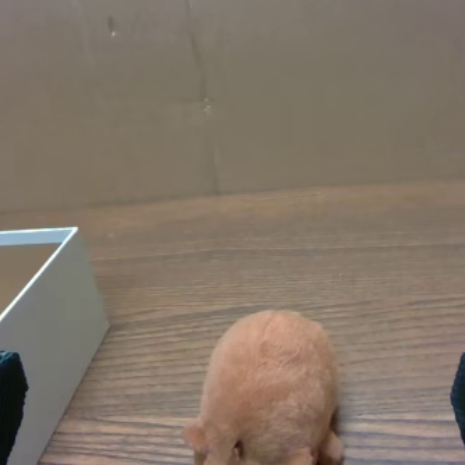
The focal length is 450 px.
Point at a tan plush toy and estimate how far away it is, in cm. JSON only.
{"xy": [262, 425], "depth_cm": 21.6}
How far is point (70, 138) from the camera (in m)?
0.63
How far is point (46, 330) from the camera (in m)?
0.31
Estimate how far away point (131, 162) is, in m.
0.63
